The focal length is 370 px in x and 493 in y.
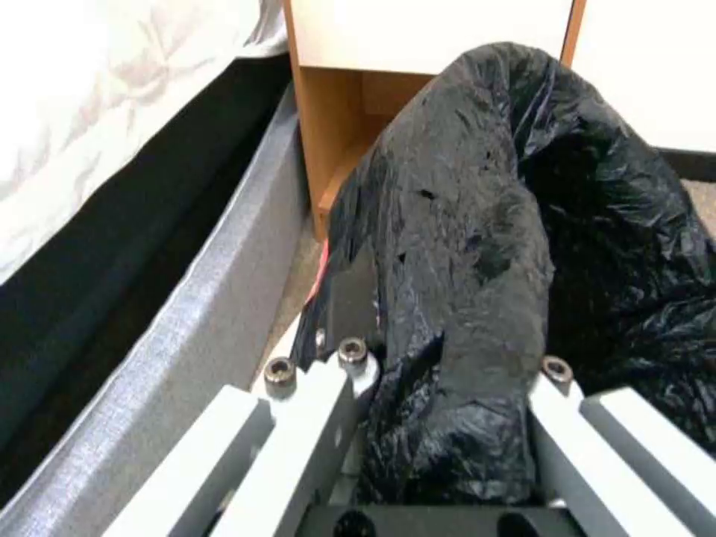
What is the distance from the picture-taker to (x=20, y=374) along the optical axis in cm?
30.4

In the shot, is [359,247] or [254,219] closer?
[359,247]

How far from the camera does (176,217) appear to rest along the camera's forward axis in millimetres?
444

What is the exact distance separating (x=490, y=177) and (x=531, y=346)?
0.150 feet

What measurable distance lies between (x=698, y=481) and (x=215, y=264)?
0.482 metres

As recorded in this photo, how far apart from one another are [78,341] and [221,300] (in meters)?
0.158

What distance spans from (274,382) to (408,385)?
0.112ft

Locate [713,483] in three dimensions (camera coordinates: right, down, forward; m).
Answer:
(0.066, 0.030, 0.067)

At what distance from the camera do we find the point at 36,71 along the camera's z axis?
25.1cm

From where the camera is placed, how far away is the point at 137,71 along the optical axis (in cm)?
32.9

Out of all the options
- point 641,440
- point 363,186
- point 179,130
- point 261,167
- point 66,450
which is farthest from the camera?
point 261,167

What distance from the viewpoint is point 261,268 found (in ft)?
1.879

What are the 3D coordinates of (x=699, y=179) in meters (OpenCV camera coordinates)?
(0.734, -0.143, 0.771)

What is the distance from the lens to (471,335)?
0.090 metres

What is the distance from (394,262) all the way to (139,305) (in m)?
0.396

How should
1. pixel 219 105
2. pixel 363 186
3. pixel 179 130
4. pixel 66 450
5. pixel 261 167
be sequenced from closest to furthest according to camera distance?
pixel 363 186 → pixel 66 450 → pixel 179 130 → pixel 219 105 → pixel 261 167

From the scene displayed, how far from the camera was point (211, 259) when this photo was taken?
48.0 cm

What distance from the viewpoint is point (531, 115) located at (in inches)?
5.98

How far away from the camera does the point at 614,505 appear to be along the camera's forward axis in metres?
0.062

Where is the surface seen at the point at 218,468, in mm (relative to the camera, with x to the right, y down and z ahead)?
(-28, 30, 73)

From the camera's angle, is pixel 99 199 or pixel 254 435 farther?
pixel 99 199

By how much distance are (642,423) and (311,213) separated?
735 mm

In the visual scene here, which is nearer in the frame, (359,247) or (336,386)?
(336,386)
